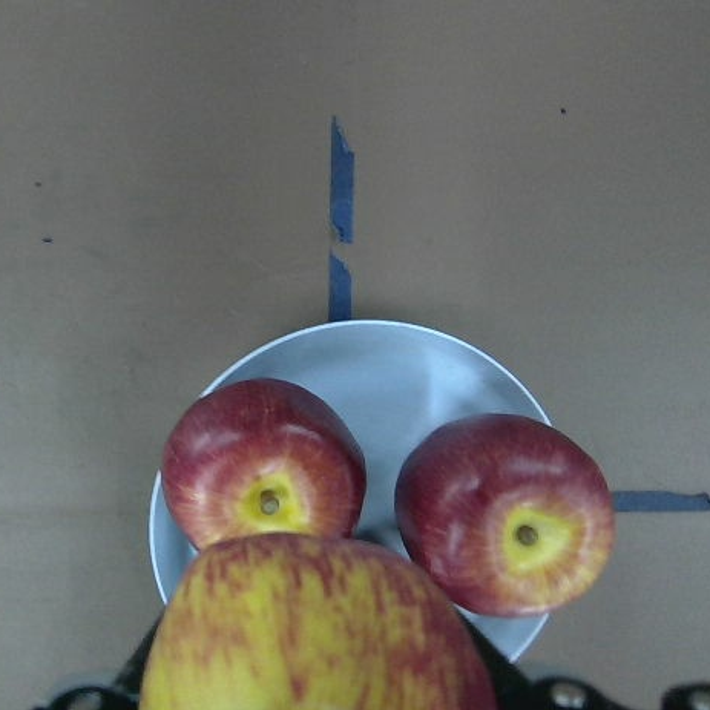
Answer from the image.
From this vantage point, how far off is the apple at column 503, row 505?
0.255 meters.
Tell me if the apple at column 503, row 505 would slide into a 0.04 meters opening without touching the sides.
No.
